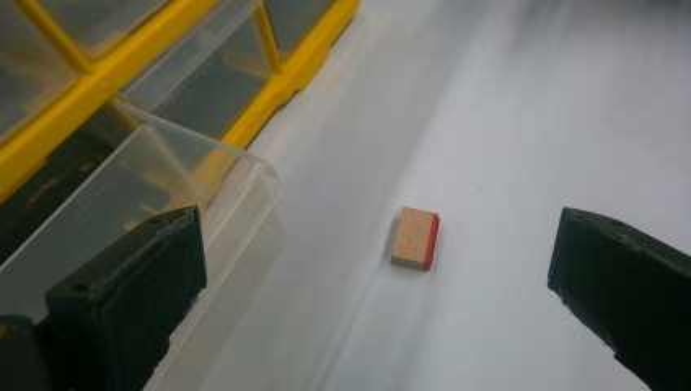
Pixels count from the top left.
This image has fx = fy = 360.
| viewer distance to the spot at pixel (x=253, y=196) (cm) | 14.2 |
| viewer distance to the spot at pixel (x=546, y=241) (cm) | 22.9 |
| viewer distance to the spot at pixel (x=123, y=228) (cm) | 18.3 |
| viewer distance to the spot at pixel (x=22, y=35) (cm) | 13.9 |
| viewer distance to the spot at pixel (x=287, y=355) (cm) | 20.6 |
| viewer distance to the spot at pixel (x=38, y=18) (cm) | 13.9 |
